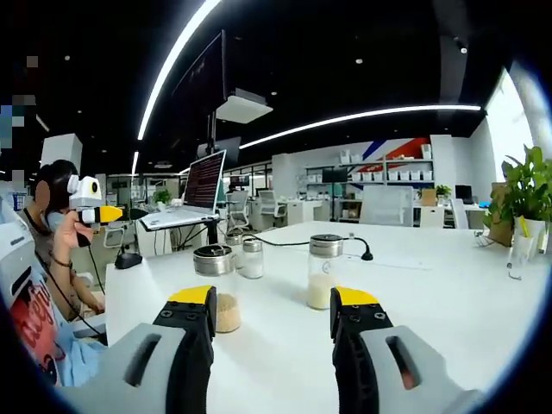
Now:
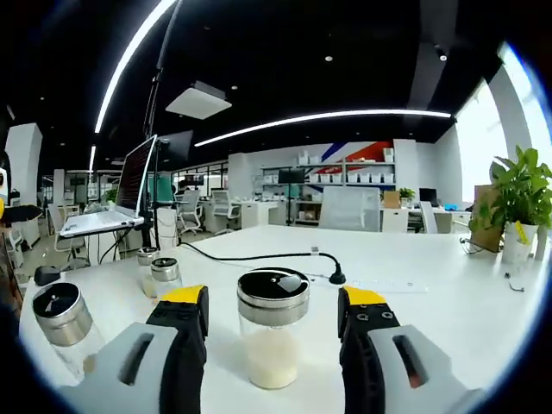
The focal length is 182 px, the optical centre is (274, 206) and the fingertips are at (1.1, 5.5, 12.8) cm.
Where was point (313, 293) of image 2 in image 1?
[349, 268]
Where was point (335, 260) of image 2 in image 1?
[365, 242]
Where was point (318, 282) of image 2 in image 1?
[353, 259]
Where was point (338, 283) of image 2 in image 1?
[367, 259]
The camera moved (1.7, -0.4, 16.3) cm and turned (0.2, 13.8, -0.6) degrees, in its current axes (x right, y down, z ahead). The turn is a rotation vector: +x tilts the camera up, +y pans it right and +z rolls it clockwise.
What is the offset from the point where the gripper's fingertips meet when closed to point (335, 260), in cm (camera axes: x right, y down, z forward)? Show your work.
Match in image 1: (365, 242)
Lens distortion: too large to triangulate
Estimated depth: about 35.3 cm
Right of the camera: about 12.6 cm
Down from the camera: about 11.2 cm
From the fingertips = (right, down, depth) - fingertips = (12.6, 11.2, 35.3) - (1.1, 5.5, 12.8) = (11.5, 5.7, 22.5) cm
Between the fingers? no
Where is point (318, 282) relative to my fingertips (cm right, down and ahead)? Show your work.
Match in image 1: (353, 259)
Lens distortion: small
With the camera's turn undone = (353, 259) rotated by (-0.2, -13.8, 0.6) degrees = (305, 257)
Shift in y = 257 - 282 = -25 px
Pixels from centre = 257 - 206 = 51 px
Depth = (focal length * move down - pixels from centre * move ahead) / shift = (182 * (-0.4) - 51 * 16.3) / (-25) = (-72.8 - 831.3) / (-25) = -904.1 / (-25) = 36.2 cm
Right of the camera: about 9.5 cm
Down from the camera: about 16.5 cm
From the fingertips = (right, down, depth) - fingertips = (9.5, 16.5, 36.2) - (1.1, 5.5, 12.8) = (8.4, 11.0, 23.4) cm
Between the fingers? no
